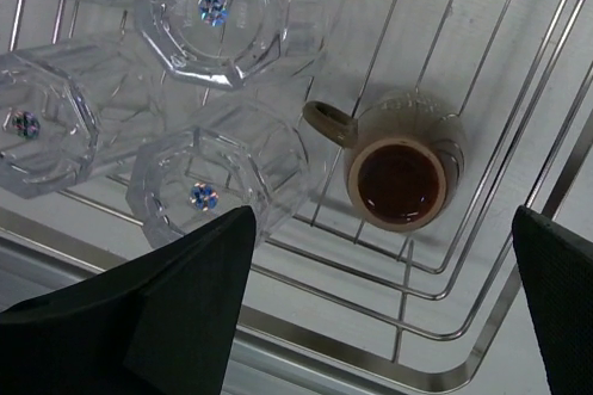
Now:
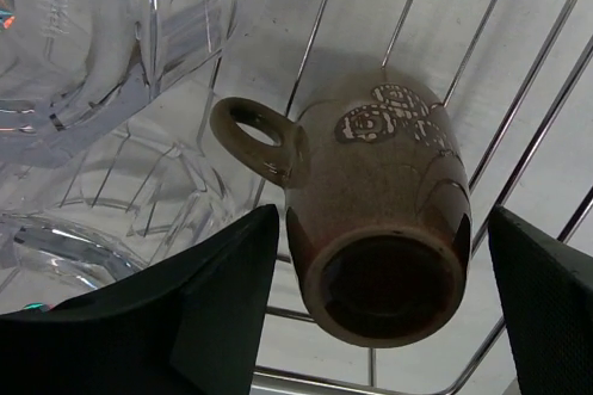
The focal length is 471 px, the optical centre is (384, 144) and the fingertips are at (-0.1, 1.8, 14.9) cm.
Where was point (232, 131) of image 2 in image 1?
[316, 116]
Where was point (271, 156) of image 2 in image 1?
[339, 130]
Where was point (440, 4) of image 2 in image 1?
[458, 50]
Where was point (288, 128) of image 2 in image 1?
[350, 120]
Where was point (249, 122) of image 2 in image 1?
[327, 114]
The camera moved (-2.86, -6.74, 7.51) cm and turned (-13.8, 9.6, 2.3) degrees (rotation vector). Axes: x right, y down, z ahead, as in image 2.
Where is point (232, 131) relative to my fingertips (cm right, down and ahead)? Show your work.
Match in image 1: (316, 116)
Lens distortion: small
Without the rotation = (316, 116) rotated by (13.8, -9.6, -2.3) degrees = (224, -1)
Shift in y = -1 - 131 = -132 px
Pixels from centre = -1 - 144 = -145 px
Depth = (focal length * move down - pixels from centre * move ahead) / shift = (471 * (-6.74) - (-145) * 7.51) / (-132) = (-3174.54 - (-1088.95)) / (-132) = -2085.59 / (-132) = 15.8 cm
Right of the camera = (x - centre x) * depth / focal length = (232 - 384) * 15.8 / 471 = -5.1 cm
Down from the camera = (y - centre y) * depth / focal length = (131 - 144) * 15.8 / 471 = -0.4 cm
From the fingertips = (right, down, depth) - fingertips = (-5.1, -0.4, 15.8) - (-0.1, 1.8, 14.9) = (-5.0, -2.2, 0.9) cm
Between the fingers? no
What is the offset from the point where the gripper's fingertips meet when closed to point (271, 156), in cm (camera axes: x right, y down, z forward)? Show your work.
Match in image 1: (339, 130)
Lens distortion: small
Without the rotation = (339, 130) rotated by (13.8, -9.6, -2.3) degrees = (251, 14)
Shift in y = 14 - 156 = -142 px
Pixels from centre = 14 - 144 = -130 px
Depth = (focal length * move down - pixels from centre * move ahead) / shift = (471 * (-6.74) - (-130) * 7.51) / (-142) = (-3174.54 - (-976.3)) / (-142) = -2198.24 / (-142) = 15.5 cm
Right of the camera = (x - centre x) * depth / focal length = (271 - 384) * 15.5 / 471 = -3.7 cm
Down from the camera = (y - centre y) * depth / focal length = (156 - 144) * 15.5 / 471 = 0.4 cm
From the fingertips = (right, down, depth) - fingertips = (-3.7, 0.4, 15.5) - (-0.1, 1.8, 14.9) = (-3.6, -1.4, 0.6) cm
Between the fingers? maybe
